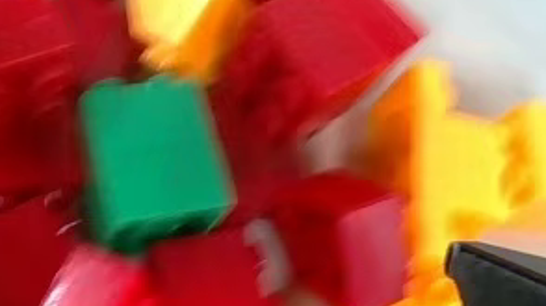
How far should the jaws open to grab the green block in centimetres?
=> It measures about 3.4 centimetres.
